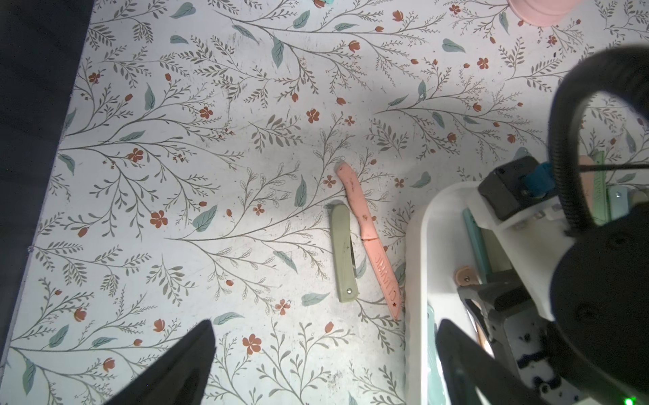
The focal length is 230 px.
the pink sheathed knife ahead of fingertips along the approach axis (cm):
15
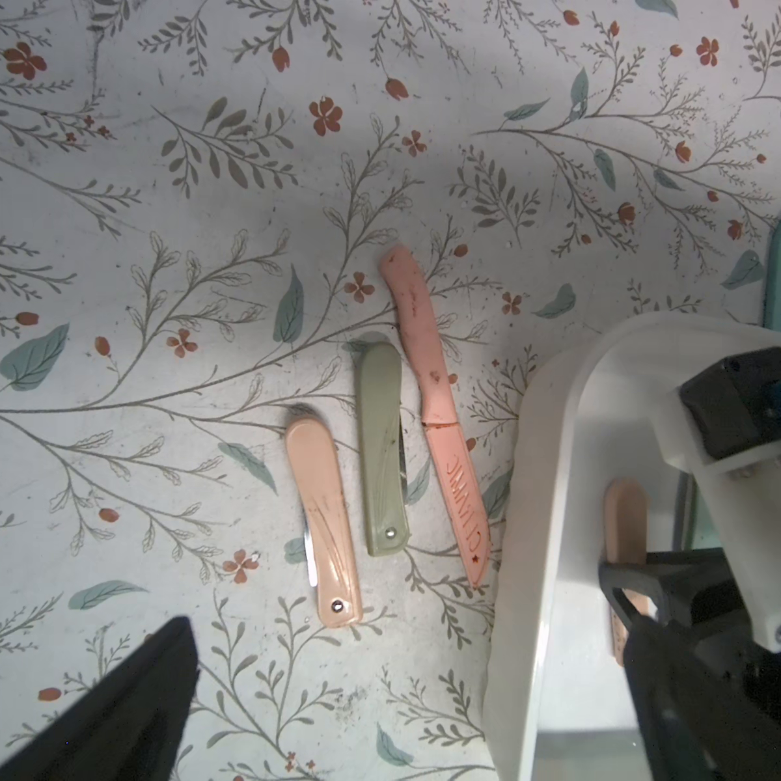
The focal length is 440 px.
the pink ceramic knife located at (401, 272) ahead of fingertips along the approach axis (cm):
16
